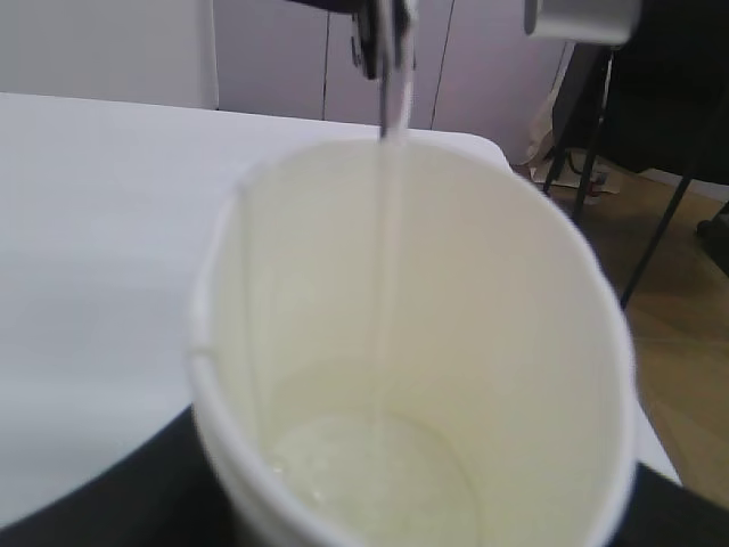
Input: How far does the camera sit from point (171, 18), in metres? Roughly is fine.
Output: 1.28 metres.
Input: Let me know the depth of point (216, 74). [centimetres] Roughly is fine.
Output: 173 centimetres.
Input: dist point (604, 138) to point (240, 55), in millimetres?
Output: 1060 millimetres.
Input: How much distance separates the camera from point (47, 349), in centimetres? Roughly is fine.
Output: 23 centimetres.
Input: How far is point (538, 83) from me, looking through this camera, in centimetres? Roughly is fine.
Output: 178 centimetres.
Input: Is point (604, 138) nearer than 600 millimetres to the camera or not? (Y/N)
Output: N.
